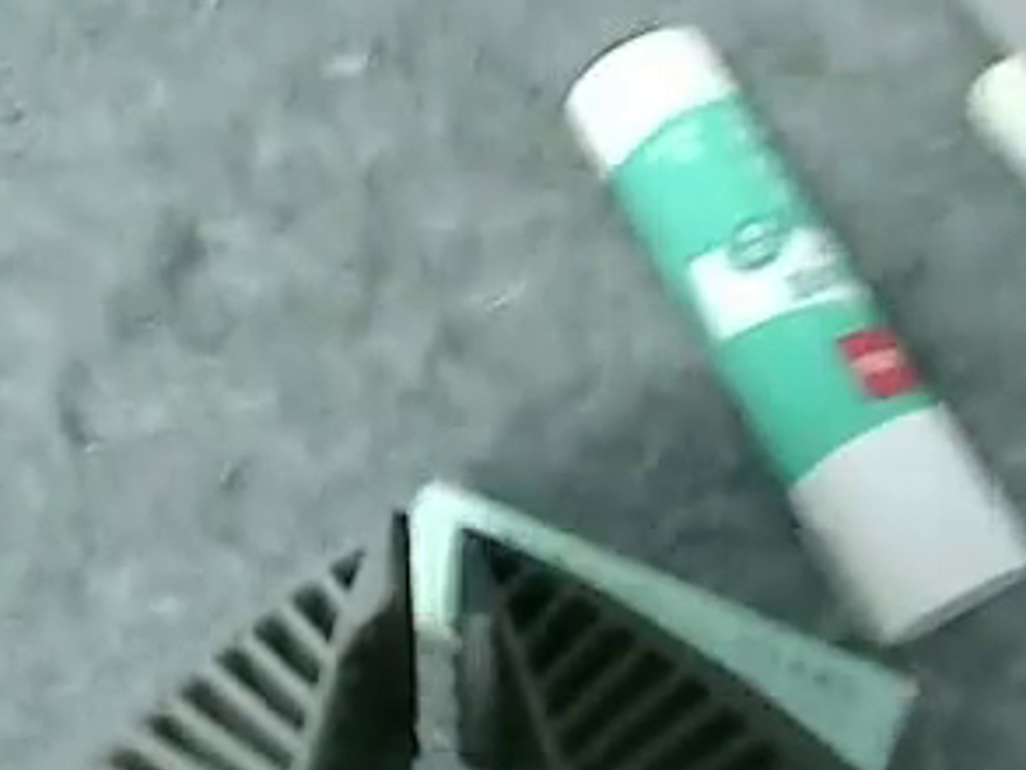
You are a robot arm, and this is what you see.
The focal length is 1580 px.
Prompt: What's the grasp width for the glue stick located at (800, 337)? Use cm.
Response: 2.0 cm.

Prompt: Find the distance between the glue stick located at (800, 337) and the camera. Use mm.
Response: 185 mm.

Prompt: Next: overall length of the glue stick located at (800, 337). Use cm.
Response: 8.1 cm.

